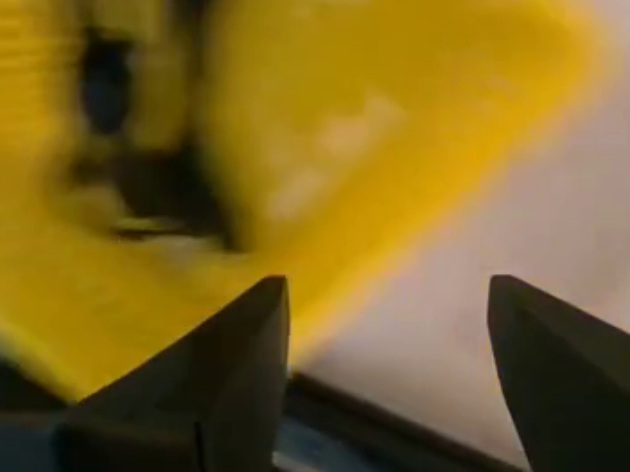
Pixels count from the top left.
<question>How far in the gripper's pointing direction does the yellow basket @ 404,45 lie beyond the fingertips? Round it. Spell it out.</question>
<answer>eight centimetres</answer>
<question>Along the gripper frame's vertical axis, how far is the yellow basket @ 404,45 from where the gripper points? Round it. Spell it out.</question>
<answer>up: four centimetres</answer>
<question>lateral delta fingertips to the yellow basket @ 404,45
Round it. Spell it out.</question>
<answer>right: one centimetre</answer>
